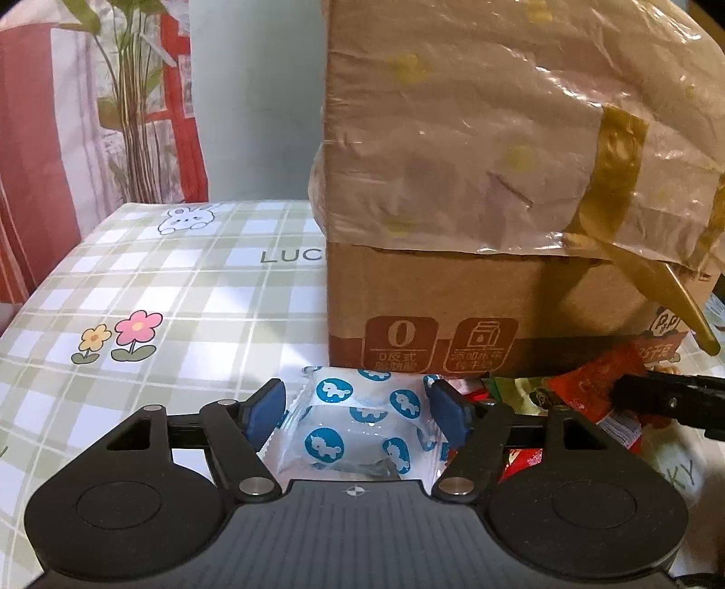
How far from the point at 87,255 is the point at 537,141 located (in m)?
0.42

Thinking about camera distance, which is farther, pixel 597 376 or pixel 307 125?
pixel 307 125

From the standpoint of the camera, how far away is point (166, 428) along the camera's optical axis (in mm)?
80

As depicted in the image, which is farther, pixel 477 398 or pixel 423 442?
pixel 477 398

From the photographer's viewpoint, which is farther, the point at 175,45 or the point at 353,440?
the point at 175,45

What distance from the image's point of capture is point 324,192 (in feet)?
0.39

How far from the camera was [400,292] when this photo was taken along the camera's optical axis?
145mm

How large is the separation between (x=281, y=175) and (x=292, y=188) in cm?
8.2

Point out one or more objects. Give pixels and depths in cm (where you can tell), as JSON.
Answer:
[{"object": "clear packet", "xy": [358, 431]}, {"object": "green-checked tablecloth", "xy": [150, 290], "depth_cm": 24.6}, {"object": "red pouch", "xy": [594, 385], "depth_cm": 15.2}]

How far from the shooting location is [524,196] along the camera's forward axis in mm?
113

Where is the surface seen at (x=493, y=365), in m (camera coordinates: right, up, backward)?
(0.078, -0.033, -0.179)

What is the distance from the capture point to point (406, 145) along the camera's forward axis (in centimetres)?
10.4

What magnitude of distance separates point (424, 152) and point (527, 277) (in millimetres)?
75

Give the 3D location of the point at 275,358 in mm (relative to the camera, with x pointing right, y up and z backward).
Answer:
(-49, -31, -201)

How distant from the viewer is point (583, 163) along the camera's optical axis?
102 millimetres

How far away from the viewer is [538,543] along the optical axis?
0.124 ft

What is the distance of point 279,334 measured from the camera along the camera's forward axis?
216 mm

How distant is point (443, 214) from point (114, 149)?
522 millimetres
